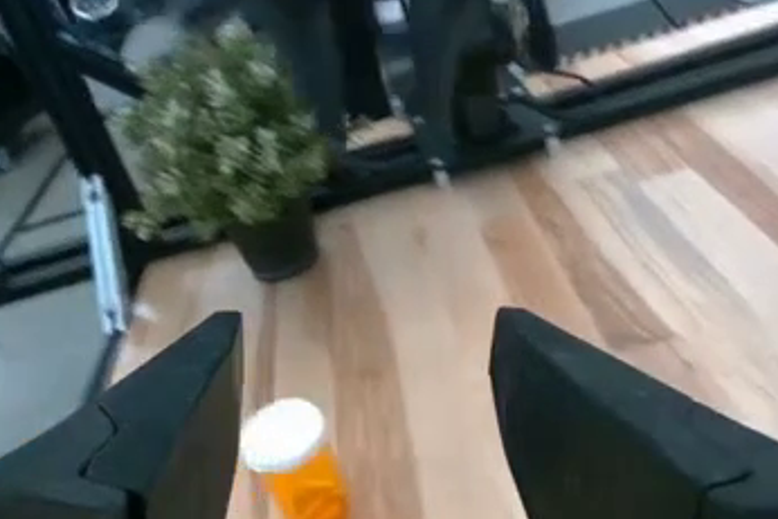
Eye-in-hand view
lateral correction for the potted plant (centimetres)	left 7.0
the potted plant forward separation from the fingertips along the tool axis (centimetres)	42.6
